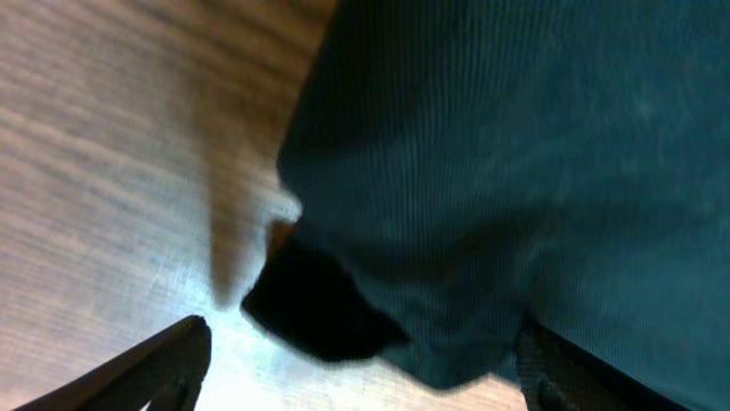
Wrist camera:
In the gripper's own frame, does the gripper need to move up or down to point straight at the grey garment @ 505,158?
up
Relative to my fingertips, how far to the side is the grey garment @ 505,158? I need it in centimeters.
3.3 centimeters right
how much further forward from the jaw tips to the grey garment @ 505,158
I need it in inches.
0.4 inches
